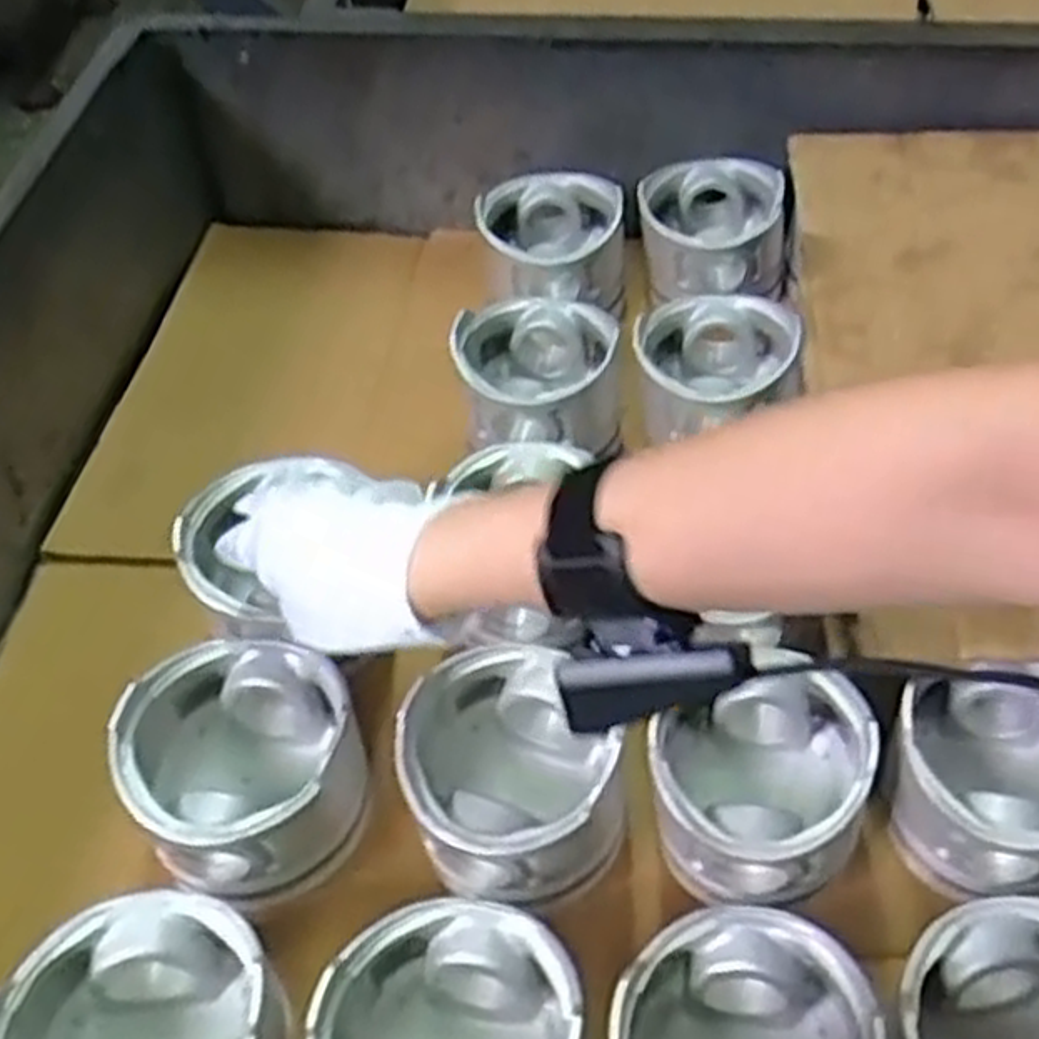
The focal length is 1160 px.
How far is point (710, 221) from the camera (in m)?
0.833
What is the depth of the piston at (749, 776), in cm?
56.0
